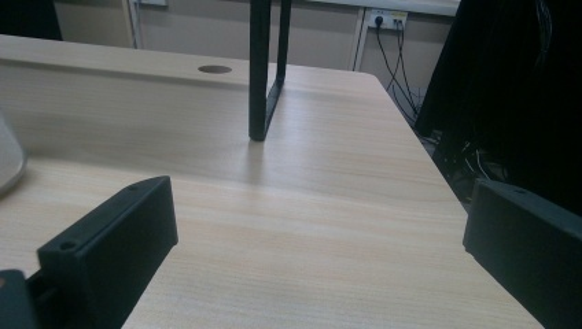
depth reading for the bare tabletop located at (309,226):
163 mm
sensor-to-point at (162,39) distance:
1467 mm
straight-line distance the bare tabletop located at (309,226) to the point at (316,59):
1421 mm
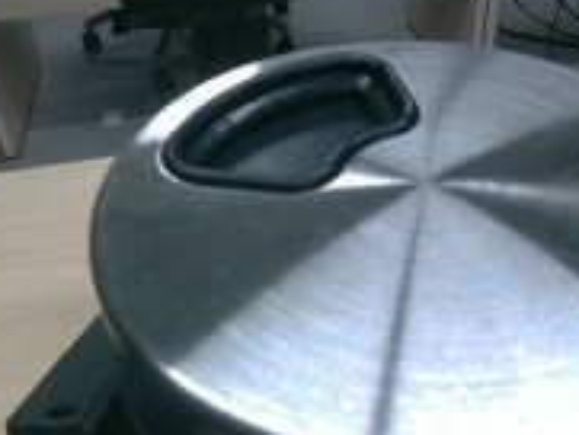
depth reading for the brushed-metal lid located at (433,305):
62 mm
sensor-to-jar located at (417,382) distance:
56 mm
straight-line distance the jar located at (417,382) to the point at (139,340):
24 mm
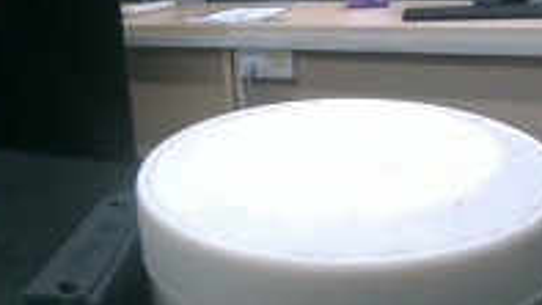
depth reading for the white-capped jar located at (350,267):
59 mm
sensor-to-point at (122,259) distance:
77 mm
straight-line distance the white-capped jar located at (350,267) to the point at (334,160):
24 mm
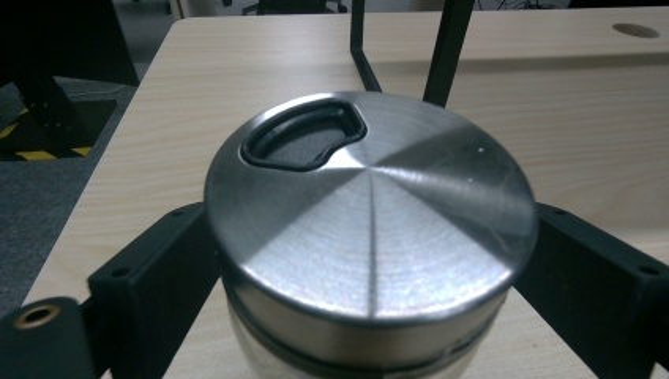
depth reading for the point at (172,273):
72 mm
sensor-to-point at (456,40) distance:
167 mm
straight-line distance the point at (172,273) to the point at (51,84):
1474 mm
